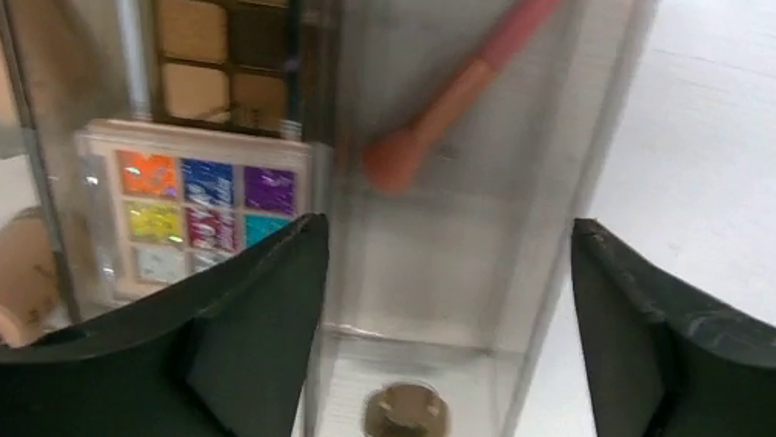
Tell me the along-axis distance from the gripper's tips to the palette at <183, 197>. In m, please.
0.034 m.
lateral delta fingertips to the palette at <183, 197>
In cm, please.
8.9 cm to the left to line up with the palette at <183, 197>.
